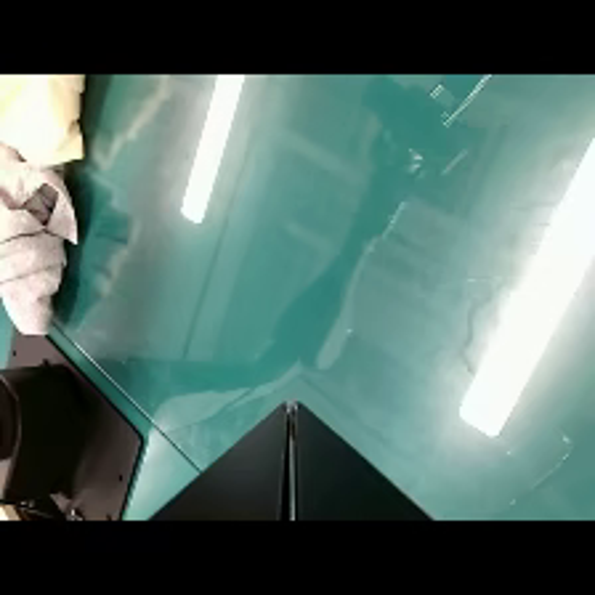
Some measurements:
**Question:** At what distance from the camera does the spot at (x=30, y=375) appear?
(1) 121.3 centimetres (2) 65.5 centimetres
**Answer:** 2

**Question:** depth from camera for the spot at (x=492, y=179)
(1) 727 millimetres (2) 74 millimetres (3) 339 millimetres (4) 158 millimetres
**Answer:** 3

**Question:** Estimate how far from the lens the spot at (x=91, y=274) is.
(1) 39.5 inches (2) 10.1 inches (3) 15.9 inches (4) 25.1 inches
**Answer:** 4

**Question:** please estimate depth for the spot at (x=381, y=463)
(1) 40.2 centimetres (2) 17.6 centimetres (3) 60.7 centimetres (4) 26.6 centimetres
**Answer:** 1

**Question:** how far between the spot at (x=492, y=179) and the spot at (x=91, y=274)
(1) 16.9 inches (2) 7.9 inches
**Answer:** 1

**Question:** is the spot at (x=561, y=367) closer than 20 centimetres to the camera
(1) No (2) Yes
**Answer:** 1

